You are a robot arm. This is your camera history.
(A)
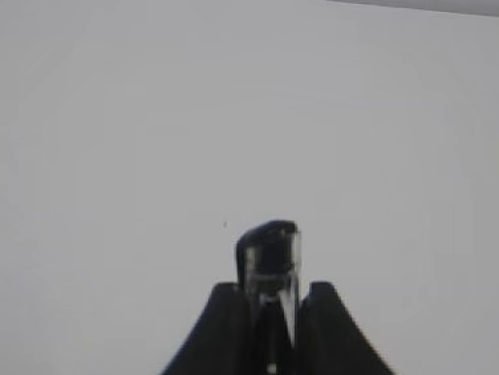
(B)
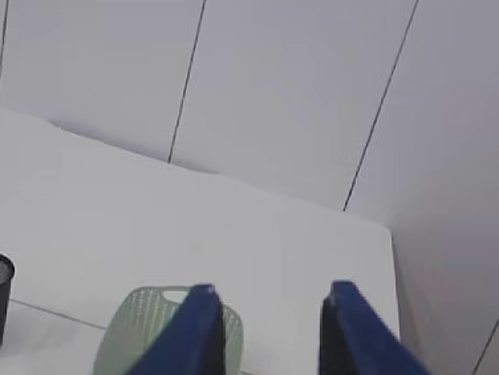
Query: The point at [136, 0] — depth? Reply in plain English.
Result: Maybe 1290 millimeters.
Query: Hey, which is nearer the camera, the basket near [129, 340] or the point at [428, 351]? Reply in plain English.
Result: The basket near [129, 340] is nearer.
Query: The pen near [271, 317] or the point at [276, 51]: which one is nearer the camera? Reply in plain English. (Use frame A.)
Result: The pen near [271, 317] is closer.
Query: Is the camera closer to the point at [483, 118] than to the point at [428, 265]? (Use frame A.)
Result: nope
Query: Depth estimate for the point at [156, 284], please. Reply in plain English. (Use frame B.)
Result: 1022 millimeters.
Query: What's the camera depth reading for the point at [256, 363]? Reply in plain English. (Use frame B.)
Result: I'd estimate 906 millimeters.
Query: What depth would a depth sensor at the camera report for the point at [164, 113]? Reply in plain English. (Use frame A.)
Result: 581 millimeters, roughly.
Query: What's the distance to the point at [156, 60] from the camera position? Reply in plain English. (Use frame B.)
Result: The camera is 1333 millimeters from the point at [156, 60].
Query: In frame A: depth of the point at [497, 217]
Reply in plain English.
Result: Somewhere near 437 millimeters.
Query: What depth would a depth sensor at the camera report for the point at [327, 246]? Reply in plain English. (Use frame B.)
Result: The camera is 1250 millimeters from the point at [327, 246].
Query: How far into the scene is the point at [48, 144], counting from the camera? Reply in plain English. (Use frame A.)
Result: Estimated at 555 millimeters.
